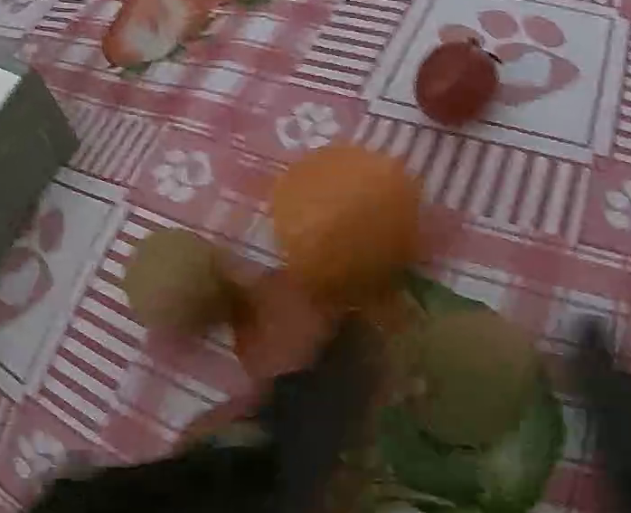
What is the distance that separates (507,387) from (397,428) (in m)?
0.03

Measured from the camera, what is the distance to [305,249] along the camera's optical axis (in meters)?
0.12

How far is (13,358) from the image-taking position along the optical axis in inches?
5.96

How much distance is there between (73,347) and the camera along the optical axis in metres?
0.15

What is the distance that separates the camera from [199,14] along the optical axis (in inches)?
7.97

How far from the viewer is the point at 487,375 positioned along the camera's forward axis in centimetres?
10.3

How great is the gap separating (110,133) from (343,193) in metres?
0.10

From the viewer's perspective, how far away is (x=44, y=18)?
9.15 inches

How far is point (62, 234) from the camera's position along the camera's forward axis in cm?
16.7

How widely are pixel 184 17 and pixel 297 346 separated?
0.14 metres

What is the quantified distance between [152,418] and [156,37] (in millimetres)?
142

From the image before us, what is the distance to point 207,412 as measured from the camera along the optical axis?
132 mm

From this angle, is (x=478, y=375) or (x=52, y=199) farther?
(x=52, y=199)

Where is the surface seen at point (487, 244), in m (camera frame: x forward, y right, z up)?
(0.135, 0.043, 0.003)

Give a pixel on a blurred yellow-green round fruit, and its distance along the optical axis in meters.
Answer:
[475, 377], 0.104 meters

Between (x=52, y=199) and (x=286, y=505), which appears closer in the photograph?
(x=286, y=505)

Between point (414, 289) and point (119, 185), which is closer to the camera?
point (414, 289)

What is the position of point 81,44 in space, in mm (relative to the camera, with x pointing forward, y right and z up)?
(212, -105, 83)
